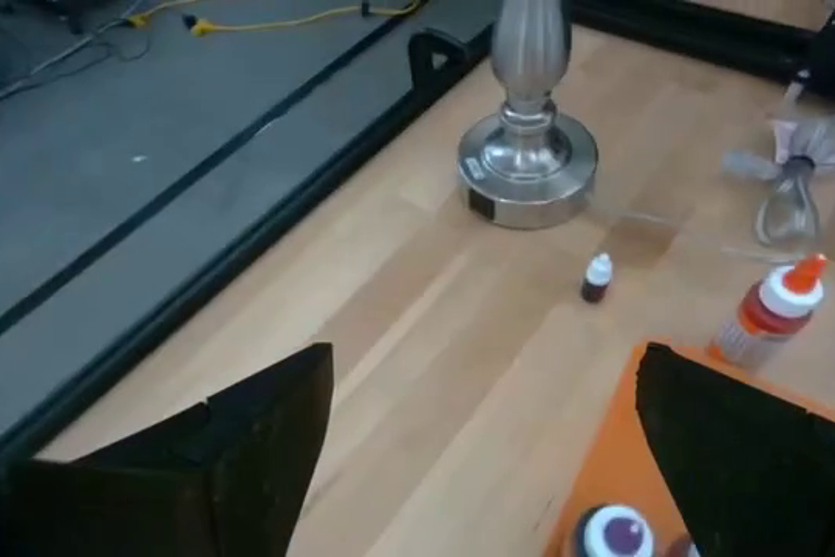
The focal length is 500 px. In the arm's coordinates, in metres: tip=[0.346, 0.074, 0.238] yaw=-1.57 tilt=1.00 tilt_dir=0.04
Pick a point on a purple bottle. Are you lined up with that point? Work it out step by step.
Purple bottle: at (619, 533)
Where the gripper would land, going straight down: below the picture
Error right in the picture ≈ 0.069 m
Error up in the picture ≈ -0.004 m
Picture right, in the arm's axes = (cos(yaw), sin(yaw)) = (cos(-1.57), sin(-1.57)) = (0.001, -1.000)
Picture up, in the arm's axes = (-sin(yaw), cos(yaw)) = (1.000, 0.001)
Move = error right × picture right + error up × picture up = 0.069 × (0.001, -1.000) + (-0.004) × (1.000, 0.001) = (-0.004, -0.069) m
New position = tip + move = (0.346, 0.074) + (-0.004, -0.069) = (0.342, 0.005) m
Distance to move = √((-0.004)² + (-0.069)²) = 0.069 m
Lined up (within 0.02 m)? 0.069 ≥ 0.02, so no
